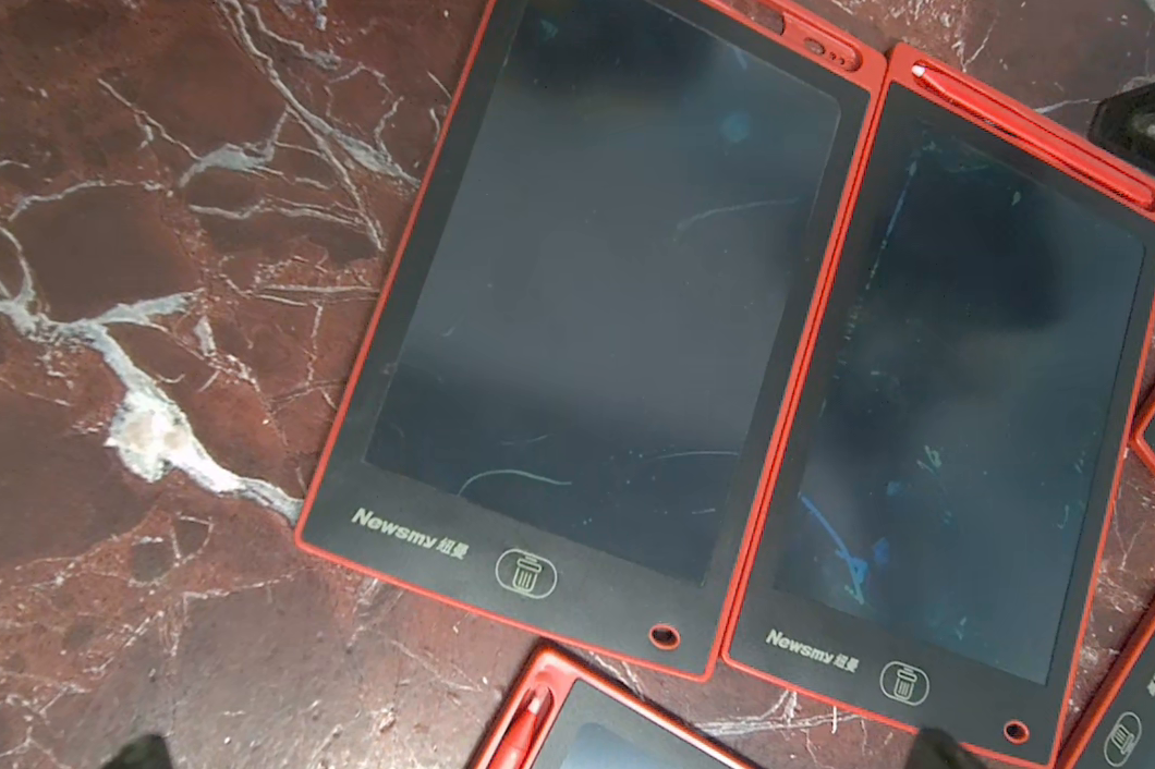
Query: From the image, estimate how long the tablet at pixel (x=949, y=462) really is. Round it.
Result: 0.22m
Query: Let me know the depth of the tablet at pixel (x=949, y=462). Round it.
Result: 0.27m
